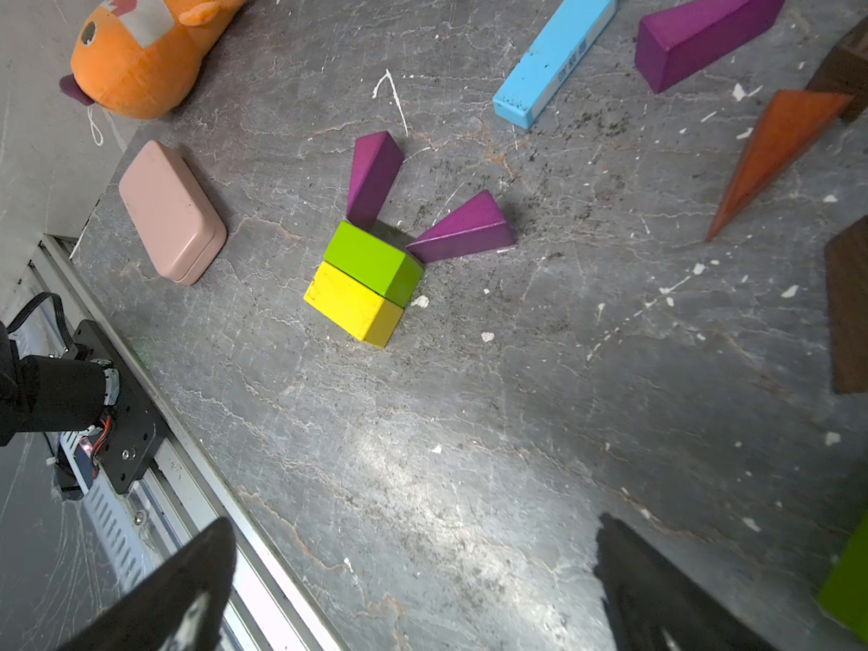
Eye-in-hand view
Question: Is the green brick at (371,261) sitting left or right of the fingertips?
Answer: Left.

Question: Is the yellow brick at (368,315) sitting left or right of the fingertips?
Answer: Left.

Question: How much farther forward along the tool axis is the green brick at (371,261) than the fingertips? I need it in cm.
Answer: 16.7 cm.

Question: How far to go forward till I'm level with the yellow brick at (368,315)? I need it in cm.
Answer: 14.6 cm.

